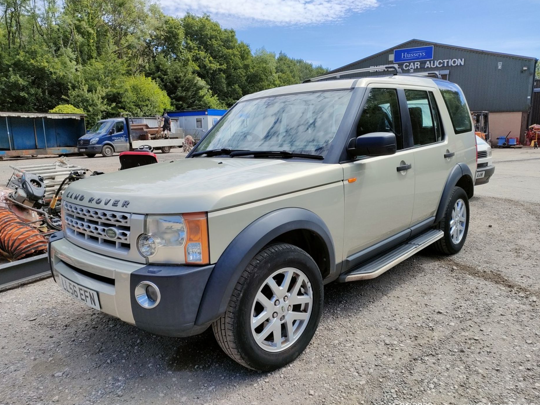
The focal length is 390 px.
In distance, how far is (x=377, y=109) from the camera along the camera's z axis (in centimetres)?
343

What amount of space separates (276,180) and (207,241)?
0.64 metres

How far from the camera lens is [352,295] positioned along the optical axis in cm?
372

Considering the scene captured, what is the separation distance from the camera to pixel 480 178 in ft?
25.0

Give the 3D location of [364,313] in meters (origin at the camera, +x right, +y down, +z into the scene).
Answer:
(0.81, 0.96, 3.36)

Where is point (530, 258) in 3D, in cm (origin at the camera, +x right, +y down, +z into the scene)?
(307, 66, 460)

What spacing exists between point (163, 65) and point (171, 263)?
51519 millimetres

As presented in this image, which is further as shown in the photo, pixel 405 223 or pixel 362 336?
pixel 405 223

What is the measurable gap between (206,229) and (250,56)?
7019 centimetres

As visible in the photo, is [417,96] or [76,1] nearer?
[417,96]

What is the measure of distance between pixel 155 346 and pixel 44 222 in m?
3.66

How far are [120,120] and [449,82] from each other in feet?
69.9

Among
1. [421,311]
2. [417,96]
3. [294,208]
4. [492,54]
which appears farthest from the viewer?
[492,54]

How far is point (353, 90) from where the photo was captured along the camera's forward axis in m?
3.30

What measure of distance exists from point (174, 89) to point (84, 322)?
49315mm

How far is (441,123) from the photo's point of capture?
4.33m

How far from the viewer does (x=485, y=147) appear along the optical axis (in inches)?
311

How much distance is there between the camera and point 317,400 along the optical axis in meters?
2.33

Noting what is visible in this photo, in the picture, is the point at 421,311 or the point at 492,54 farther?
the point at 492,54

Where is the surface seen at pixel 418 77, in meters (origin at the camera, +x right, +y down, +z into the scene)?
(1.69, -1.43, 4.43)

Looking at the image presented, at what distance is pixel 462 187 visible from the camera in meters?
4.82

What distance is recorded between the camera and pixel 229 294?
2.23m

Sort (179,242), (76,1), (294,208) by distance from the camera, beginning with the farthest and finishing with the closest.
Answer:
(76,1)
(294,208)
(179,242)
